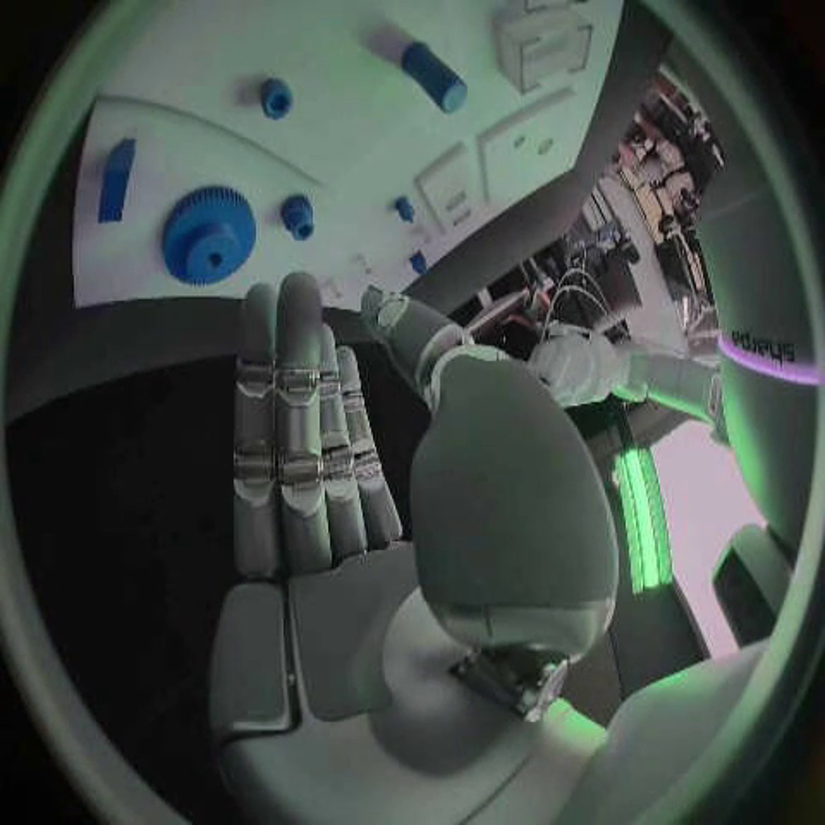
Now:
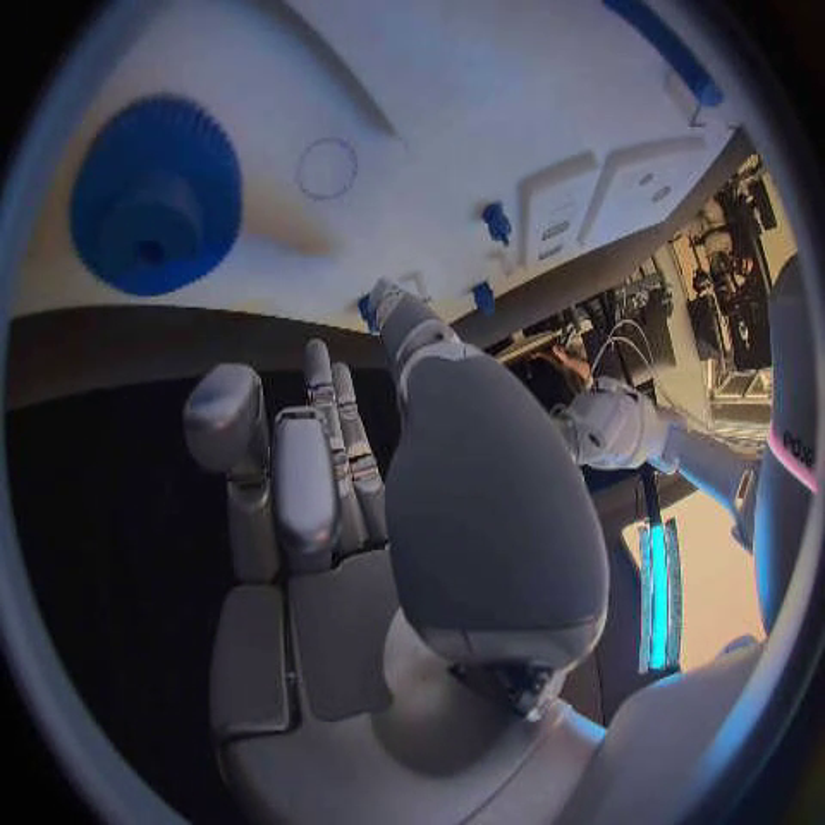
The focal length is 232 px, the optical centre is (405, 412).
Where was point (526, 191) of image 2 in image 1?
[419, 182]
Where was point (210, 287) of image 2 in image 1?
[232, 281]
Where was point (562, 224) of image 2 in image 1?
[459, 195]
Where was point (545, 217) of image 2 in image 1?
[441, 194]
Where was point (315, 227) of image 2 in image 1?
[291, 238]
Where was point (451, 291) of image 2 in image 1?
[391, 263]
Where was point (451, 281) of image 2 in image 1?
[389, 256]
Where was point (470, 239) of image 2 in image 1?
[390, 224]
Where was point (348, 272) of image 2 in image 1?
[313, 262]
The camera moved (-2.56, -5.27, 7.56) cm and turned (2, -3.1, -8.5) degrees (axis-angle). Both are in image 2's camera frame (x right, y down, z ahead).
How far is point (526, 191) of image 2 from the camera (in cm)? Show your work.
In image 1: (419, 182)
Lens distortion: too large to triangulate
Estimated depth ≈ 10.6 cm
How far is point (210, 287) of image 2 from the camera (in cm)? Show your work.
In image 1: (232, 281)
Lens distortion: too large to triangulate
Estimated depth ≈ 8.4 cm
